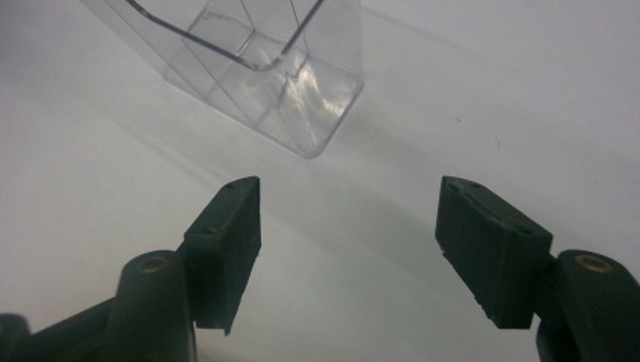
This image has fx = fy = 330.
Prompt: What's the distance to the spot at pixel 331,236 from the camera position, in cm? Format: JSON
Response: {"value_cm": 17.4}

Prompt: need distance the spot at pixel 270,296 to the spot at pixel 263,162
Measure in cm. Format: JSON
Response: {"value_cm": 7.5}

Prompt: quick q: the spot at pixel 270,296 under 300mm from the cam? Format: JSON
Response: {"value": true}

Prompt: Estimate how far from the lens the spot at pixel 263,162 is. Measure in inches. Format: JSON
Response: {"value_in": 7.6}

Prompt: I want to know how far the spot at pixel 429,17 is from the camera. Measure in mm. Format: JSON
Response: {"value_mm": 198}

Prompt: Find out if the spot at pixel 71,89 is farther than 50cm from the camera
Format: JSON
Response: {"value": false}

